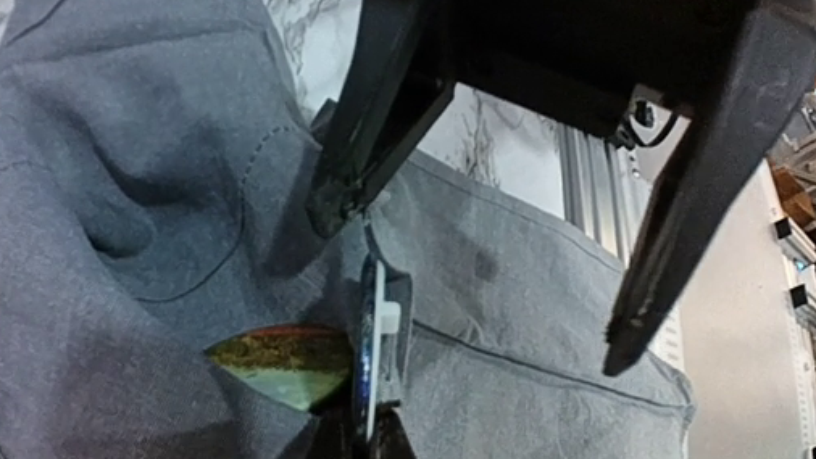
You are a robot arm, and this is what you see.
In the approach direction, what's the distance between the fingertips and the garment at pixel x=116, y=223?
Options: 4.1 centimetres | 17.4 centimetres | 2.0 centimetres | 8.5 centimetres
Answer:
8.5 centimetres
Left or right of the gripper: the garment at pixel x=116, y=223?
Options: right | left
Answer:
left
